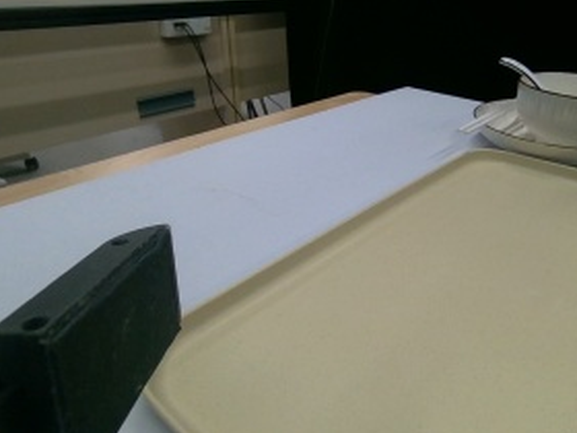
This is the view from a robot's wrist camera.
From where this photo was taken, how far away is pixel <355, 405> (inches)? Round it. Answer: 8 in.
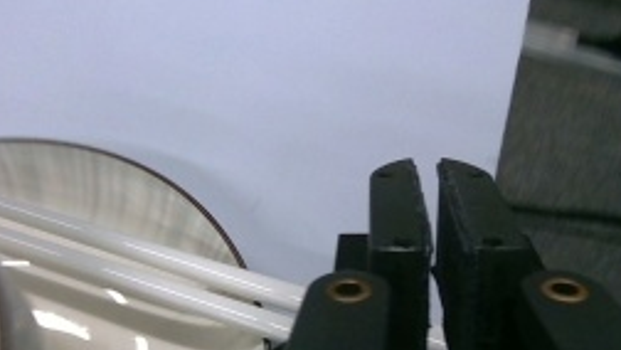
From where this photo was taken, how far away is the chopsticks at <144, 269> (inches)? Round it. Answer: 7 in.
